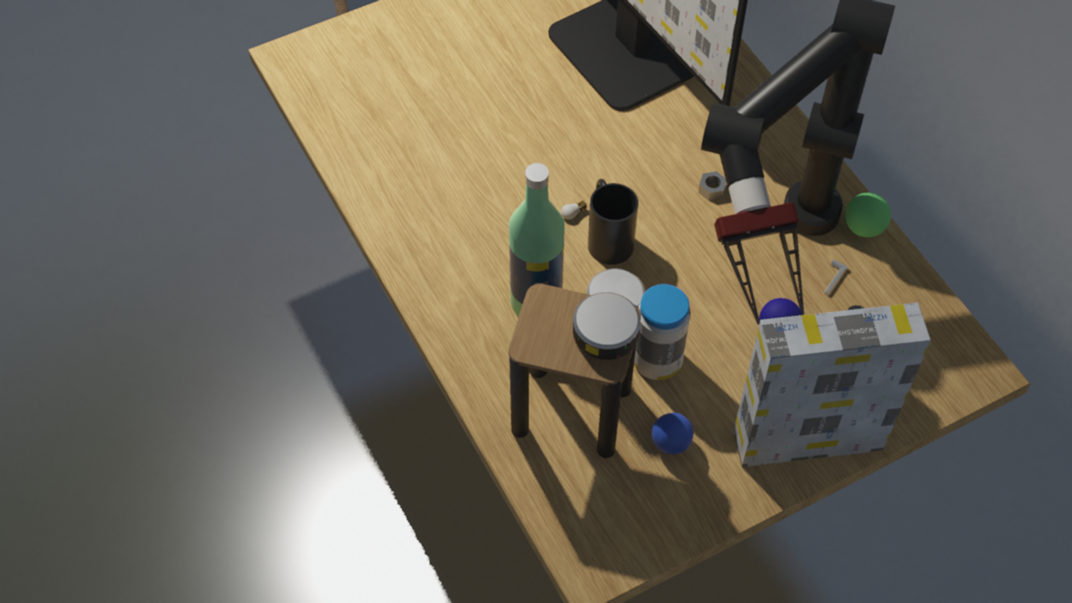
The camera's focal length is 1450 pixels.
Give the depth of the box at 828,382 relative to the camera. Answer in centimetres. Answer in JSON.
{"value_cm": 181}

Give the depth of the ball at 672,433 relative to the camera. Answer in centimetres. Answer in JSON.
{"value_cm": 194}

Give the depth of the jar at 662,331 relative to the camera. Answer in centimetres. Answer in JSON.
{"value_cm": 194}

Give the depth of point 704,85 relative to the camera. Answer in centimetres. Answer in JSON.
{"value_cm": 219}

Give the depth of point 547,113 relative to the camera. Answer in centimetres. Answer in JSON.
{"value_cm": 232}

